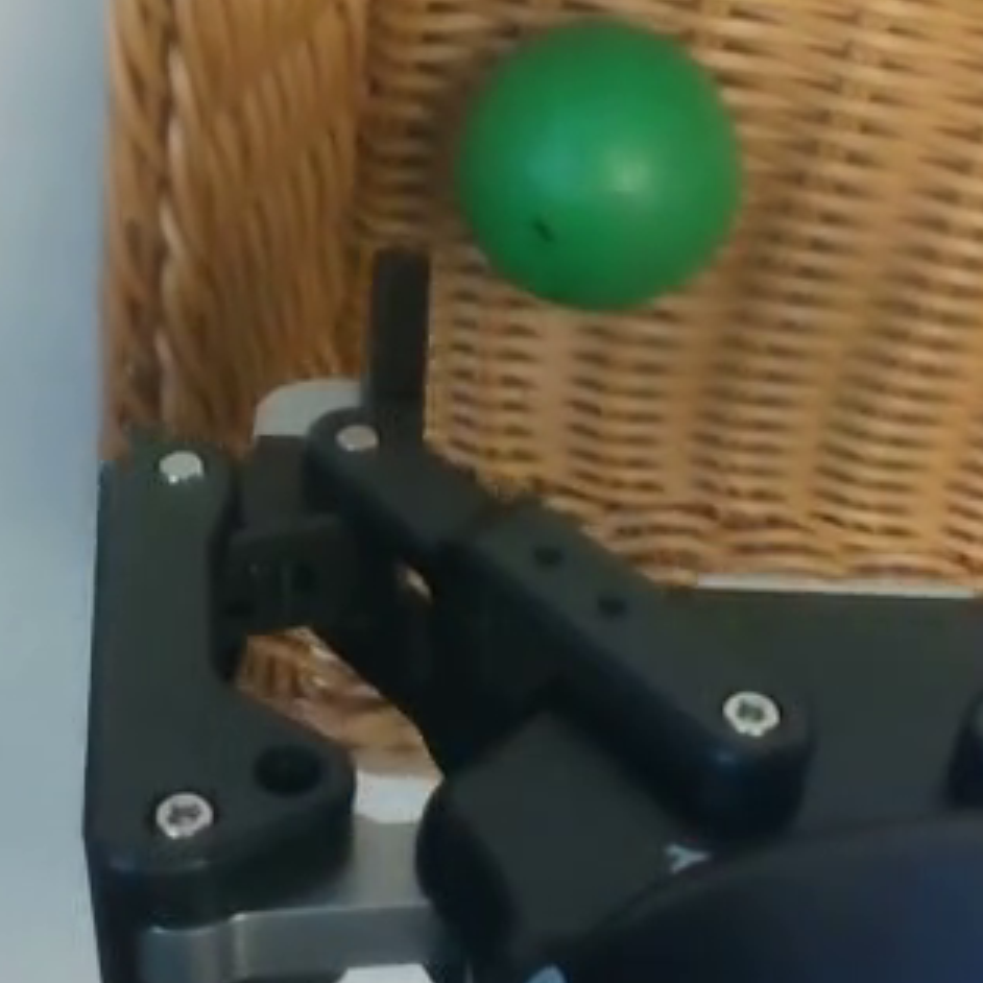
the green ball grip opening (m): 0.042
